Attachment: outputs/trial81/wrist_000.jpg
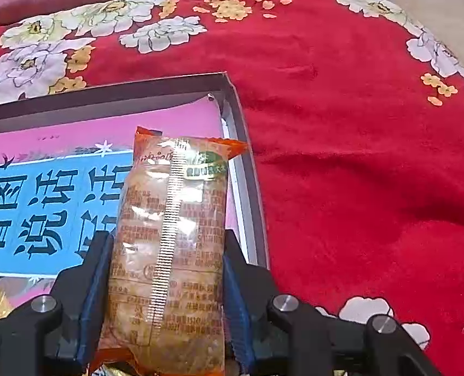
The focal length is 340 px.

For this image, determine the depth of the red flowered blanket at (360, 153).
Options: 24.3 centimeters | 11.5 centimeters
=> 24.3 centimeters
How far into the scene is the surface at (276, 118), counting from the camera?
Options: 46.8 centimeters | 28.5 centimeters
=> 28.5 centimeters
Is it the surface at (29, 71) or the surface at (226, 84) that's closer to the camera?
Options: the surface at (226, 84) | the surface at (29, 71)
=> the surface at (226, 84)
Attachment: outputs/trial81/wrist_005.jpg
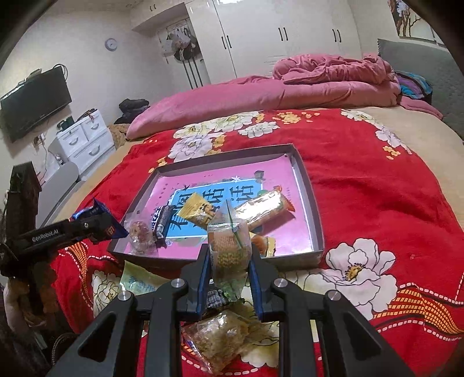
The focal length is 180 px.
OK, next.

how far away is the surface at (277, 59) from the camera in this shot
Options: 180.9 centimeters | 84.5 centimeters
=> 180.9 centimeters
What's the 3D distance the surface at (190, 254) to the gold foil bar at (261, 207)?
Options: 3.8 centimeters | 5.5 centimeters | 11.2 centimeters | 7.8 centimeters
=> 11.2 centimeters
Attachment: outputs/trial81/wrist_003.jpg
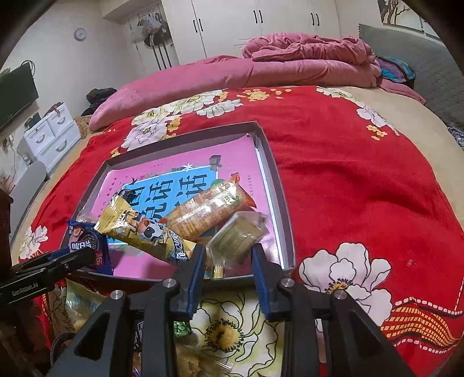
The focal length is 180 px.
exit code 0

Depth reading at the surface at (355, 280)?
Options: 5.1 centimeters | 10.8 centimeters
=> 10.8 centimeters
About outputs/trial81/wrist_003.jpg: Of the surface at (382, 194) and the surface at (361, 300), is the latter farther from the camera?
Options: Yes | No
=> No
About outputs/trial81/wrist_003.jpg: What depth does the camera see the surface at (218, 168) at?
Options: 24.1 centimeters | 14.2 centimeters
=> 24.1 centimeters
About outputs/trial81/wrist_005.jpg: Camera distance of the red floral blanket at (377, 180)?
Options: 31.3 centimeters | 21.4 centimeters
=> 21.4 centimeters
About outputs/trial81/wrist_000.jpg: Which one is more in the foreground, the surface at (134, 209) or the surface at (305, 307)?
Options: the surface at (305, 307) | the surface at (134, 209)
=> the surface at (305, 307)
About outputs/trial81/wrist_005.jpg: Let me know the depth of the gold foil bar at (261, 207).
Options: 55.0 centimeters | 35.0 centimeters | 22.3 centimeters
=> 22.3 centimeters
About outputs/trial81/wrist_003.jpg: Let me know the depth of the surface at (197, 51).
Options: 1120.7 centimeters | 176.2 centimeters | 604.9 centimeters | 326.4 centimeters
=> 176.2 centimeters
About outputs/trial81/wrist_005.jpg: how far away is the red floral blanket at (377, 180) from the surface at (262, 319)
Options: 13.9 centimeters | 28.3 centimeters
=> 28.3 centimeters
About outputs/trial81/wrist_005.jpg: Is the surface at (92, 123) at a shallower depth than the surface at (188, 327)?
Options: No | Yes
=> No
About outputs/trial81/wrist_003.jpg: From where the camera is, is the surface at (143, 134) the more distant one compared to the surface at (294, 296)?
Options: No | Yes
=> Yes
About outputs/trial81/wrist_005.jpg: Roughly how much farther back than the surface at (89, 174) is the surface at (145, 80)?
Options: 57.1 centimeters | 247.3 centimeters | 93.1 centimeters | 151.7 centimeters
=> 93.1 centimeters
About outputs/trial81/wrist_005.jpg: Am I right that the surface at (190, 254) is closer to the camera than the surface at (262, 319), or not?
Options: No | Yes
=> No
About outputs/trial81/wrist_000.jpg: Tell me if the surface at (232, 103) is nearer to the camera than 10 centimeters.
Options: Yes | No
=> No
